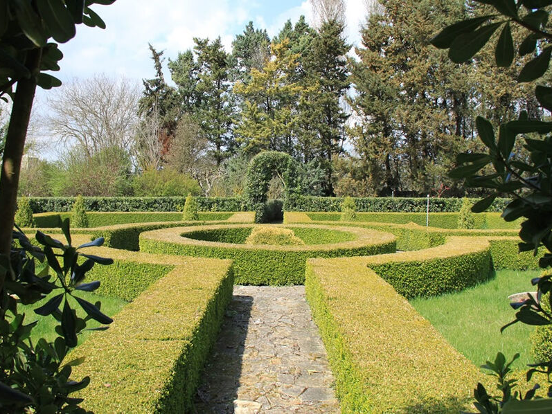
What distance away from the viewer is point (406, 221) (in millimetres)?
17710

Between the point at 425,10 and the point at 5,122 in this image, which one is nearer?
the point at 5,122

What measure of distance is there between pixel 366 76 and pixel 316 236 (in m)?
17.9

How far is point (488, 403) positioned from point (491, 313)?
18.3 feet

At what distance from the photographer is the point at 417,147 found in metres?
25.5

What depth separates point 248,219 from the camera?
13.6 m

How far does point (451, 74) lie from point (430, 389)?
2632 cm

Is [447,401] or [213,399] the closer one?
[447,401]

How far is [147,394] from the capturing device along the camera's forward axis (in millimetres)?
2322

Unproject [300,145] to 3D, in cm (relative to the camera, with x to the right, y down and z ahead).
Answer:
(183, -471, 2911)

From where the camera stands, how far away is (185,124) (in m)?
29.5

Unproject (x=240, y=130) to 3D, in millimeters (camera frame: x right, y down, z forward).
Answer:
(-2644, -5722, 28621)

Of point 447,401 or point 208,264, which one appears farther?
point 208,264

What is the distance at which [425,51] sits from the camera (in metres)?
24.9

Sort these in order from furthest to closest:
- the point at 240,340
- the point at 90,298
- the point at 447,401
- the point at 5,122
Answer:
the point at 5,122 > the point at 90,298 > the point at 240,340 > the point at 447,401

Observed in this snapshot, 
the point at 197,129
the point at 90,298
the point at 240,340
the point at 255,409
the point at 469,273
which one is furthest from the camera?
the point at 197,129

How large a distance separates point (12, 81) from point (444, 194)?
2762 cm

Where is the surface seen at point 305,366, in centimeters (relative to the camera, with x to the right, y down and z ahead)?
(33, 176, 424)

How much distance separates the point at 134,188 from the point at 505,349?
2117 centimetres

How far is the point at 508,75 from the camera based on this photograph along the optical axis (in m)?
22.7

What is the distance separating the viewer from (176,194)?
2229cm

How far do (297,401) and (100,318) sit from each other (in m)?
3.14

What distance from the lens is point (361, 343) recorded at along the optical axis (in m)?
3.16
